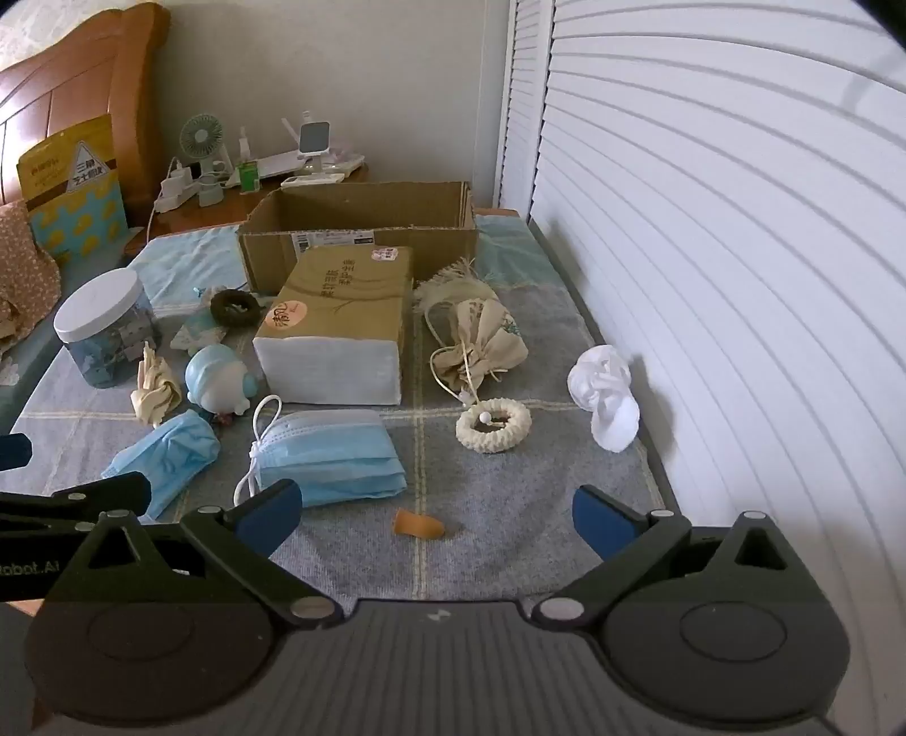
Q1. If the cream scrunchie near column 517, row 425 were spun around to face directly toward the blue face mask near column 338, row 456, which side of the picture would it be facing, left or right?
A1. Left.

Q2. To swap the cream scrunchie and the blue face mask, which way should someone at the camera slide the blue face mask, right or left?
A2. Right.

